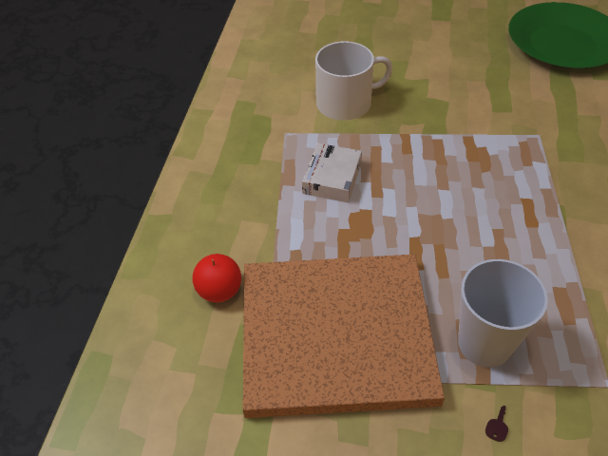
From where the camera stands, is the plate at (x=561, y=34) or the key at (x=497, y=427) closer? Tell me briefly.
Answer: The nearer one is the key.
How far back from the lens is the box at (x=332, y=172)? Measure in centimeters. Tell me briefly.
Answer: It's about 93.2 centimetres away.
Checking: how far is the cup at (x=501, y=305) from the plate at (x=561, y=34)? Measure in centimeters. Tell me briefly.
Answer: It comes to 64.6 centimetres.
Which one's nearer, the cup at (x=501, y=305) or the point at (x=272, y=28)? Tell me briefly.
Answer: The cup at (x=501, y=305) is the nearer one.
